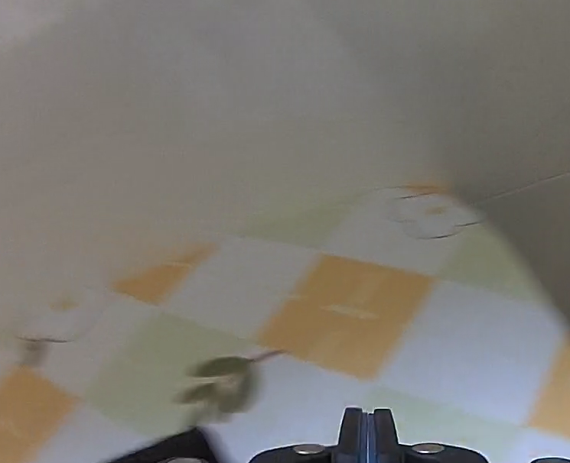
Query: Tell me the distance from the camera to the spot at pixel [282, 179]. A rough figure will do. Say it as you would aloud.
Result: Two hundred fifty-two millimetres.
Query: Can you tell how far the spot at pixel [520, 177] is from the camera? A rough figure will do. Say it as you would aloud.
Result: Two hundred seventy-six millimetres.
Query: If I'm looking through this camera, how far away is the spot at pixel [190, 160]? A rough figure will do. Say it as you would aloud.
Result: Two hundred thirty-seven millimetres.
